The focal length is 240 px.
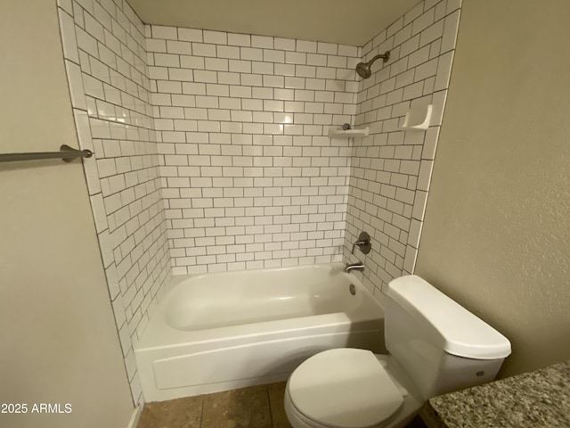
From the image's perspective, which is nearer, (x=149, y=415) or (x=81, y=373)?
(x=81, y=373)

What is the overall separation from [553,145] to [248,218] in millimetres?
1627

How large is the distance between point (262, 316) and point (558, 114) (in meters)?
1.90

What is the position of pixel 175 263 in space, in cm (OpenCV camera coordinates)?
(-86, 39, 188)

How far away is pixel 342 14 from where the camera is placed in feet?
4.36

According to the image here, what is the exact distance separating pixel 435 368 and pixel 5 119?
57.1 inches

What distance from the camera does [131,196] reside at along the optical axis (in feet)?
4.01

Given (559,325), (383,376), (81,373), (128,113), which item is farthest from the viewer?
(128,113)

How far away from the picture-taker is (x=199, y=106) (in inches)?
64.1

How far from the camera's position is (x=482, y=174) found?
0.90 m

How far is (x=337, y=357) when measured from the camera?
3.62 ft

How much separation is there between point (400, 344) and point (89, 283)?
1262mm

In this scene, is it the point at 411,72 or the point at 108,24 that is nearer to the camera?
the point at 108,24

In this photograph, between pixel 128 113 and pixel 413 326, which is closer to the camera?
pixel 413 326

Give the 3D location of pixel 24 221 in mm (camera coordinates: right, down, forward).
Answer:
(-697, 20, 640)

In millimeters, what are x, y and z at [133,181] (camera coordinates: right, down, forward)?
(-795, -170, 1253)

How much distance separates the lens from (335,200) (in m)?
2.00

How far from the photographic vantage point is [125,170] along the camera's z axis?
1165 millimetres

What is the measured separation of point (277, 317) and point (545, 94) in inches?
73.6

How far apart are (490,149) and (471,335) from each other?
2.15 ft

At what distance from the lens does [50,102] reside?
2.37 feet

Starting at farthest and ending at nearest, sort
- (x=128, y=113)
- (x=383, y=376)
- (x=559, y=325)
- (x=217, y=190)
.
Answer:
(x=217, y=190), (x=128, y=113), (x=383, y=376), (x=559, y=325)

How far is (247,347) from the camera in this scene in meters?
1.35
